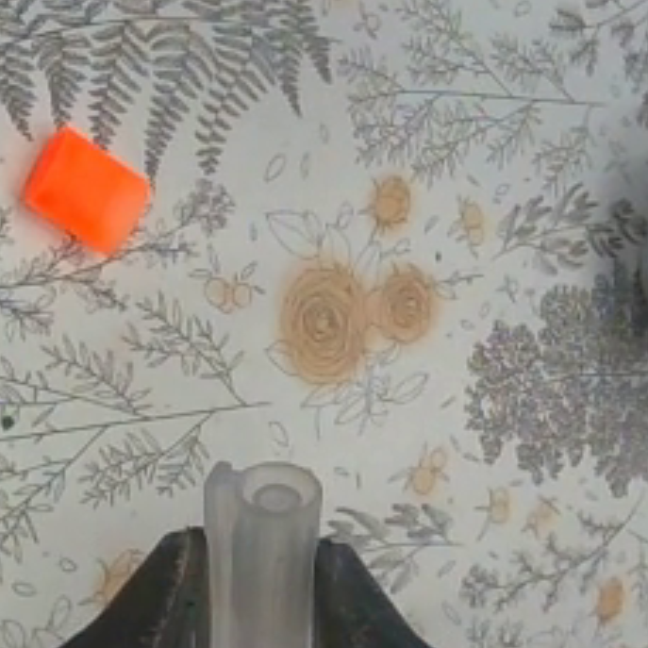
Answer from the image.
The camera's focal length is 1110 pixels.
[request] would the bright orange cap at pixel (86, 193) be more than 7 centimetres across
Yes or no?
[reply] no
[request] Please report the distance between the lens and the bright orange cap at pixel (86, 193). Give it in cm. No need to be exact. Just the number.
[reply] 32
